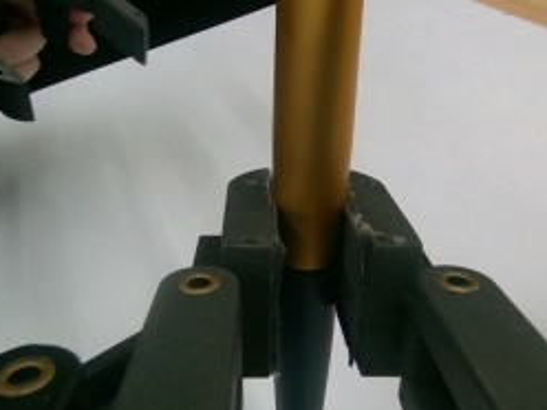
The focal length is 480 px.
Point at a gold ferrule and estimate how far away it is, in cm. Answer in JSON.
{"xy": [318, 12], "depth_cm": 8.0}
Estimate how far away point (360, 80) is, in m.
0.393
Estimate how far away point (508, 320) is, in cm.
6.5
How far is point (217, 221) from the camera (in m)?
0.307
